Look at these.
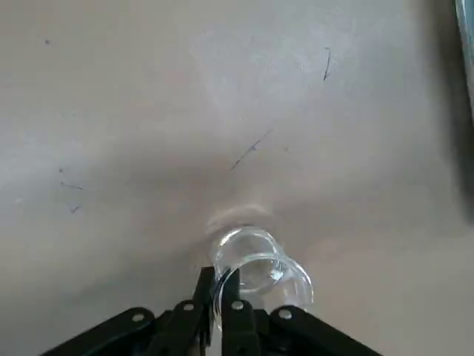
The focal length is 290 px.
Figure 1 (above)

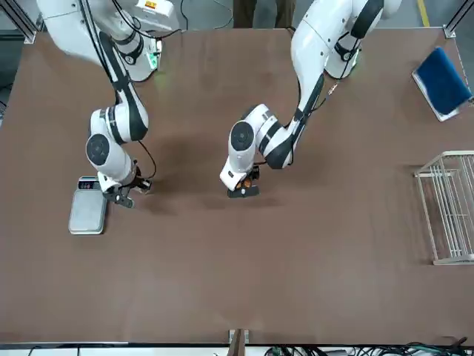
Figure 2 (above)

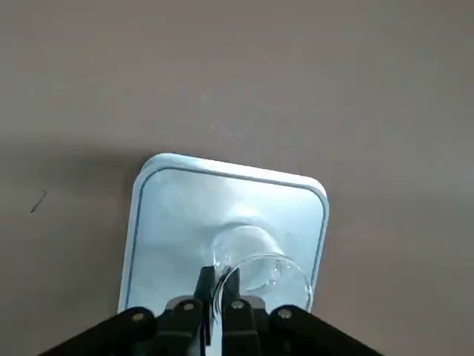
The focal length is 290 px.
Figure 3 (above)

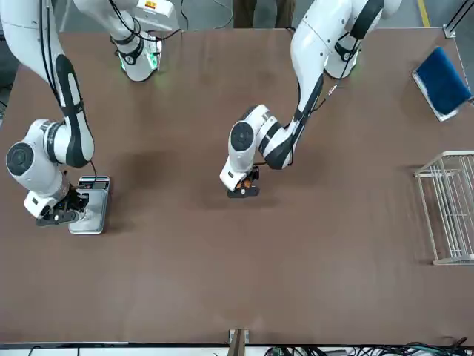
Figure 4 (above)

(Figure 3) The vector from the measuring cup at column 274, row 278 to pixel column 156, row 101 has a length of 16 centimeters.
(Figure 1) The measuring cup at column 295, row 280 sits 22 centimeters from the camera.
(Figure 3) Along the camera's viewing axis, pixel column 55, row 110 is 21 centimeters out.
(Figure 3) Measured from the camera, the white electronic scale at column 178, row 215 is 20 centimeters away.
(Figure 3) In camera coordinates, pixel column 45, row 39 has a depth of 21 centimeters.
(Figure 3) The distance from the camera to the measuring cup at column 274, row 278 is 21 centimeters.
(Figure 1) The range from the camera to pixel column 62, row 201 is 20 centimeters.
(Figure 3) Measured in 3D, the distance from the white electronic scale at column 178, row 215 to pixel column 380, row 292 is 20 centimeters.
